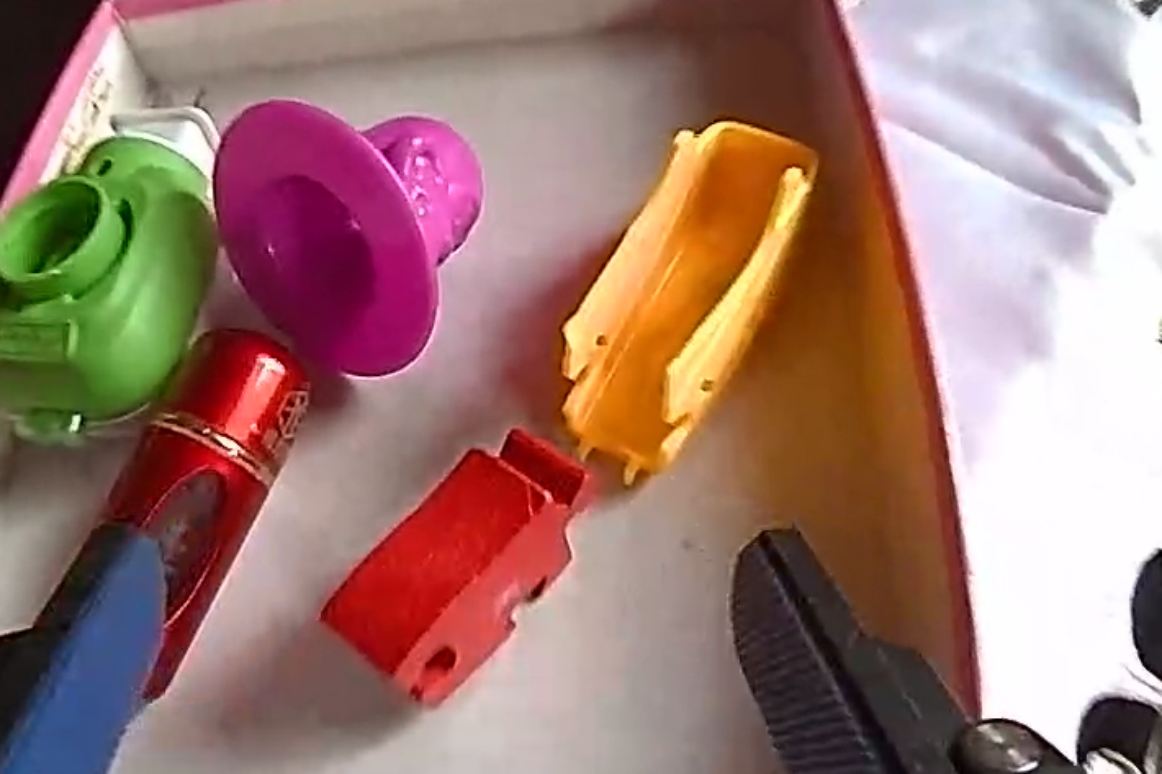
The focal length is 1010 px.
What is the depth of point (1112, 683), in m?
0.140
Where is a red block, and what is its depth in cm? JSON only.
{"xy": [459, 576], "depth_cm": 14.1}
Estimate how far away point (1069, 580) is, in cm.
15.2
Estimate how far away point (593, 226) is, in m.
0.212
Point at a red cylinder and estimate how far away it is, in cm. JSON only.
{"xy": [216, 455], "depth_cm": 17.2}
